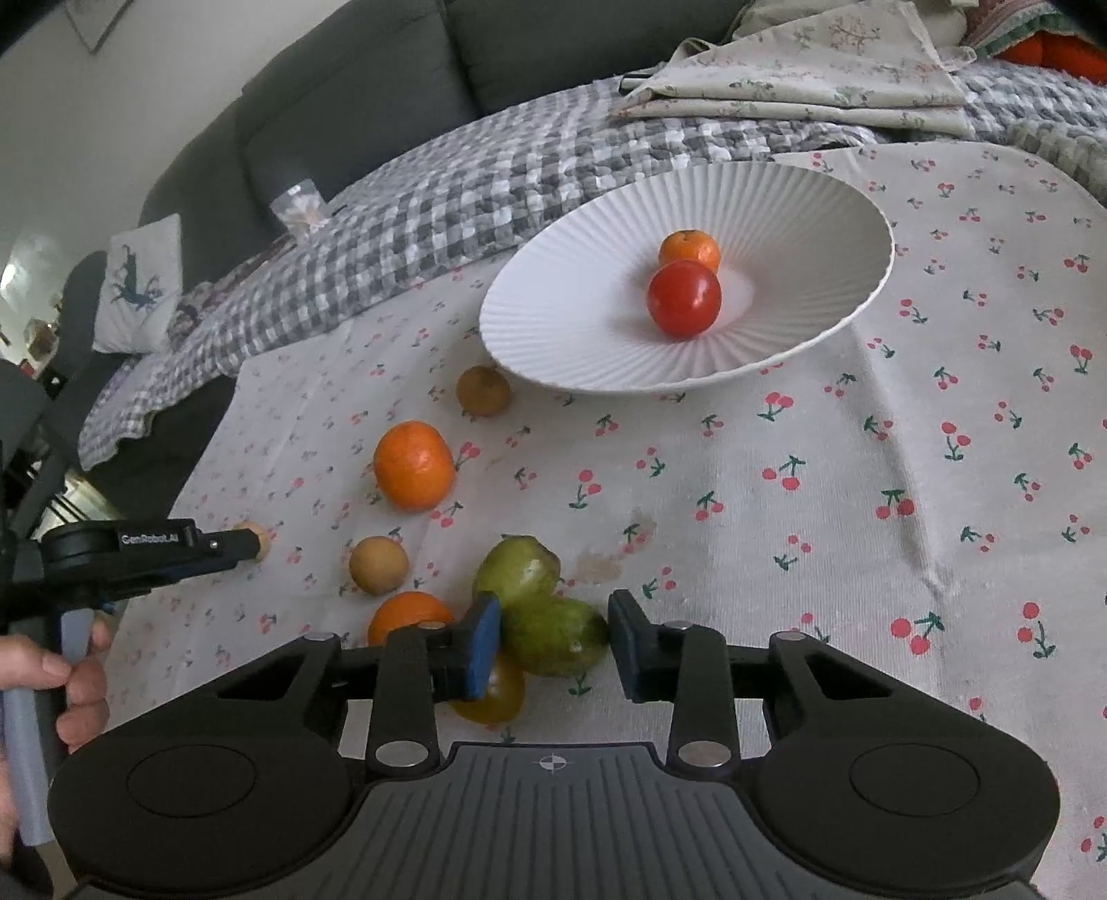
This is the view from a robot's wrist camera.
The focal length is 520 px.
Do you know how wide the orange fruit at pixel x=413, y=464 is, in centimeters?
3.8 cm
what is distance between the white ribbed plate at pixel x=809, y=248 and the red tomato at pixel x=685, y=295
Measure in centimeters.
7.7 cm
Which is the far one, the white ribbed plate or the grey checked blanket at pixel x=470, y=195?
the grey checked blanket
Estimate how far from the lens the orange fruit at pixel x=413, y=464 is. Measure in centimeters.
23.0 cm
